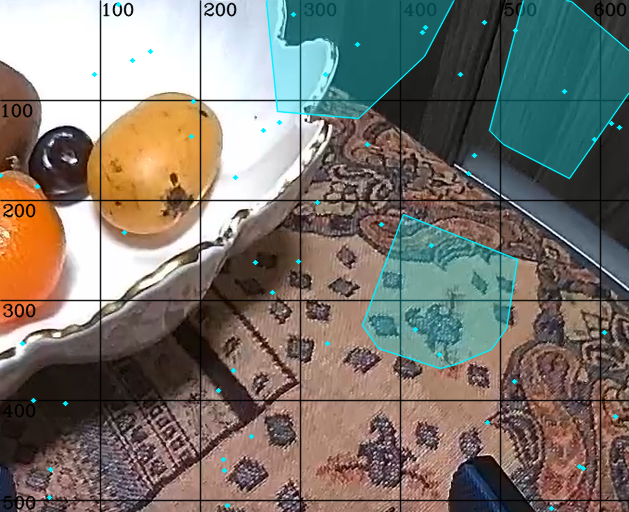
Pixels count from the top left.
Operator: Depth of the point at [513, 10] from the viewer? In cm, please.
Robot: ~32.1 cm
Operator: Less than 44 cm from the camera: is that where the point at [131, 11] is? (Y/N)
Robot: Y
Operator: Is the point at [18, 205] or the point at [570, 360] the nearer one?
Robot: The point at [18, 205]
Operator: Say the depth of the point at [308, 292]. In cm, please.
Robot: ~20.5 cm
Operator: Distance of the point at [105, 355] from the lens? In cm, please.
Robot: ~13.6 cm
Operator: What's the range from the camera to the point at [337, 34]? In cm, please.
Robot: ~41.6 cm
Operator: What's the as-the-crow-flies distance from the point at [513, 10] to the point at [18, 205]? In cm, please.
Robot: ~30.5 cm
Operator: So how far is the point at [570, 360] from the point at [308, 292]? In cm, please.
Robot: ~10.5 cm
